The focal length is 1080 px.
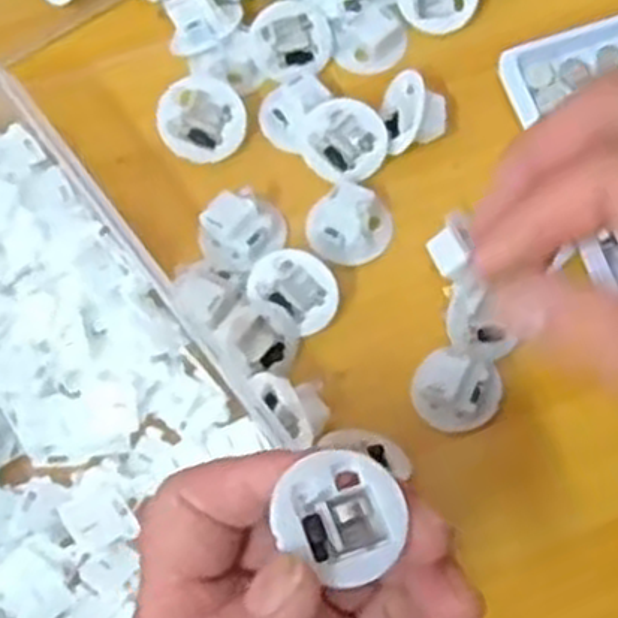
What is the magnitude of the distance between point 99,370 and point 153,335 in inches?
0.87

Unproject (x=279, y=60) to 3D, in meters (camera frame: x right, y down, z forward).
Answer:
(-0.011, -0.100, 0.446)

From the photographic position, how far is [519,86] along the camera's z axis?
0.418 m

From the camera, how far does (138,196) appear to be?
438 mm

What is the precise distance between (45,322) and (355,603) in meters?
0.171

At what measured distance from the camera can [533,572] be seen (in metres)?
0.367

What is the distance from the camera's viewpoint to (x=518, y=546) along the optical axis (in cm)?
37.2

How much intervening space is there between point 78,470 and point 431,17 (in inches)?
8.85

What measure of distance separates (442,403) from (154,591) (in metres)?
0.153

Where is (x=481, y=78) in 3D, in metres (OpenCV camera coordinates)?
(0.071, -0.095, 0.441)

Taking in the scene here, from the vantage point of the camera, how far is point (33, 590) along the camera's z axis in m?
0.375

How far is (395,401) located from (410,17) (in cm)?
16.1

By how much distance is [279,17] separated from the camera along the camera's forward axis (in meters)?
0.442

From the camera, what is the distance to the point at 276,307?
400 mm

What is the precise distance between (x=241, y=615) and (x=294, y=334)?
0.172 metres

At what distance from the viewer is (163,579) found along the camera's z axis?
0.863 ft

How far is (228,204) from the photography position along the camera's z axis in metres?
0.414

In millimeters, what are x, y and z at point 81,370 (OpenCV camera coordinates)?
(-79, 22, 396)
